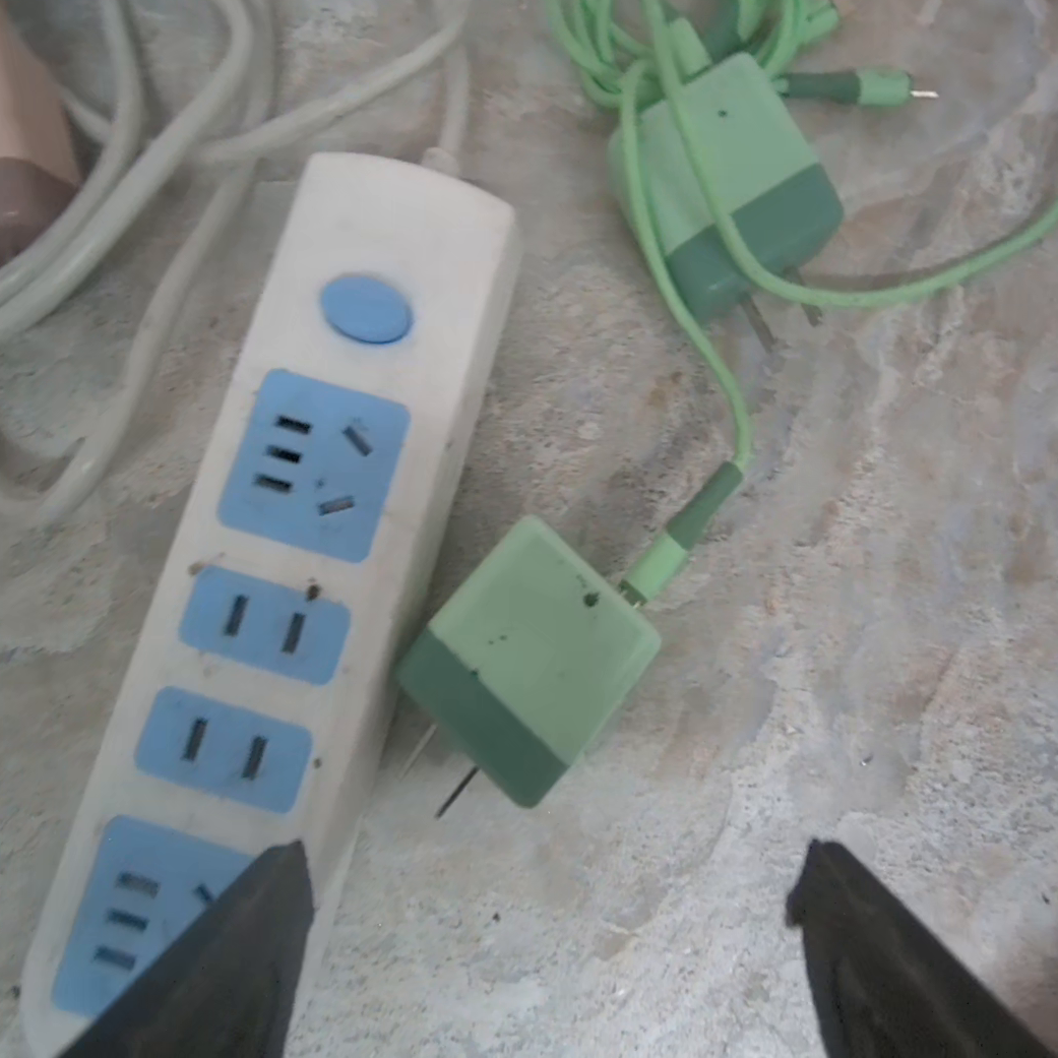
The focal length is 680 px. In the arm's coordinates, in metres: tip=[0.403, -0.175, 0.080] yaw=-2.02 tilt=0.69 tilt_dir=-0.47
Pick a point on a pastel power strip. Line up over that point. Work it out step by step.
Pastel power strip: pixel (253, 708)
Spot straight below the gripper: (557, 797)
Gap right in the image: about -0.060 m
Gap up in the image: about 0.017 m
Image right, in the arm's axes = (cos(yaw), sin(yaw)) = (cos(-2.02), sin(-2.02)) = (-0.434, -0.901)
Image up, in the arm's axes = (-sin(yaw), cos(yaw)) = (0.901, -0.434)
Move = gap right * image right + gap up * image up = -0.060 * (-0.434, -0.901) + 0.017 * (0.901, -0.434) = (0.041, 0.047) m
Target = tip + move = (0.403, -0.175) + (0.041, 0.047) = (0.444, -0.128) m
Length of the move = sqrt(0.041^2 + 0.047^2) = 0.062 m
Lined up to begin with (within 0.02 m)? 0.062 >= 0.02, so no
